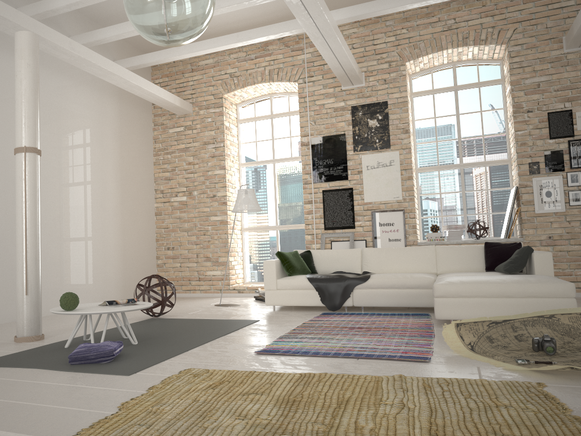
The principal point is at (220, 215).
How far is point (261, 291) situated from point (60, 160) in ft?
12.1

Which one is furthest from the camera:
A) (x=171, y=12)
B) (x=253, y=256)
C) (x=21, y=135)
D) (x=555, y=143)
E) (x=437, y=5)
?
(x=253, y=256)

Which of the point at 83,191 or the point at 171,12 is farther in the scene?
the point at 83,191

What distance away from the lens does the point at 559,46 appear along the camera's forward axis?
286 inches

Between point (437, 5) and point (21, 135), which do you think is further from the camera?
point (437, 5)

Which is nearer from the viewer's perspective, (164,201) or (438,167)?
(438,167)

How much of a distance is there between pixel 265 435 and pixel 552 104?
24.0 ft

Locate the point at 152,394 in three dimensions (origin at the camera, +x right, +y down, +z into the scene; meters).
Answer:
(-0.39, 1.01, 2.86)

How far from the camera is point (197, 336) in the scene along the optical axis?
4755 mm

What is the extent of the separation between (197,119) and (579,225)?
6358 mm

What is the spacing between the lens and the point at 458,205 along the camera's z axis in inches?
328

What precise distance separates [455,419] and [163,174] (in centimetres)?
813

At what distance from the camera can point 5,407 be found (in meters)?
2.72

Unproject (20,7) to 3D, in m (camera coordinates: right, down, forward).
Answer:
(-2.76, -2.85, 6.95)

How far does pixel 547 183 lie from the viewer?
722cm

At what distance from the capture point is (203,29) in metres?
2.75

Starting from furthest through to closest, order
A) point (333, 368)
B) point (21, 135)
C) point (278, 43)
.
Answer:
1. point (278, 43)
2. point (21, 135)
3. point (333, 368)

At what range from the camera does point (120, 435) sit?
2212 millimetres

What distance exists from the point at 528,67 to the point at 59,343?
24.2 feet

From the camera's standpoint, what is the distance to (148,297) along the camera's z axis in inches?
266

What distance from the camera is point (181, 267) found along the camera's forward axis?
9.63 m

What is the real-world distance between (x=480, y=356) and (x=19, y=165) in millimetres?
4359

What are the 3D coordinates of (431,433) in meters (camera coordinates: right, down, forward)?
(0.87, 0.90, 2.10)
